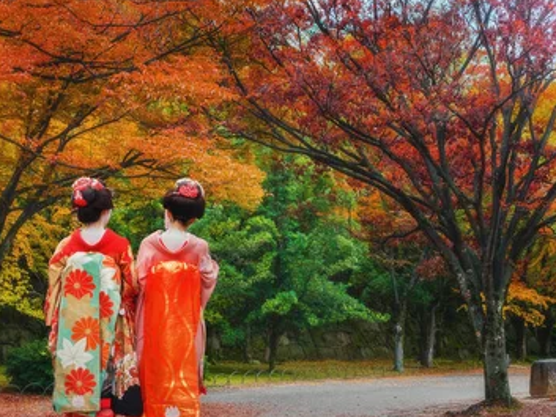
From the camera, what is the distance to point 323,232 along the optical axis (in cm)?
2621

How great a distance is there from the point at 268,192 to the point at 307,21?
449 inches

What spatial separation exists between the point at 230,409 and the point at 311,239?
10545 mm

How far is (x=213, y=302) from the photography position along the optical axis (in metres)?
25.6

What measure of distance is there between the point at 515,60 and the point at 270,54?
3.90m

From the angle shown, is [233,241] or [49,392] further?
[233,241]

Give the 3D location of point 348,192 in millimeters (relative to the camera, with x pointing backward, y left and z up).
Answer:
(-25908, -1986, 441)

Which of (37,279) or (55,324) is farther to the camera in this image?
(37,279)

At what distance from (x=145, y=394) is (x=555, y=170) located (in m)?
12.0

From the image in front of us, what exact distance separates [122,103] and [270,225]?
865 centimetres

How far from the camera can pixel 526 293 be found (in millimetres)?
27764

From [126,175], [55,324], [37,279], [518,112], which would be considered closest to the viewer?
[55,324]

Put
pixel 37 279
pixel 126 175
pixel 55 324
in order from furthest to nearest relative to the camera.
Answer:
1. pixel 37 279
2. pixel 126 175
3. pixel 55 324

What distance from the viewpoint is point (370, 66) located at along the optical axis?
13.7 m

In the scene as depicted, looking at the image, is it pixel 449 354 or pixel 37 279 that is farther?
pixel 449 354

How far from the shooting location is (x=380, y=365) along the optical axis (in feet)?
107

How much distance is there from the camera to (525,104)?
548 inches

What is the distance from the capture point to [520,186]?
15.2 m

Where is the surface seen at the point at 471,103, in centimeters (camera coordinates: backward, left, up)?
(-1383, -291, 158)

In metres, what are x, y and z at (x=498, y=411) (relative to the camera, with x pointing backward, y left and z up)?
(-13.92, -3.34, -3.07)

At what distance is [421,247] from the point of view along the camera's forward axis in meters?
29.9

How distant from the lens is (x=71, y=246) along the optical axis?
245 inches

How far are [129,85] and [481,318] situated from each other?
6.55 meters
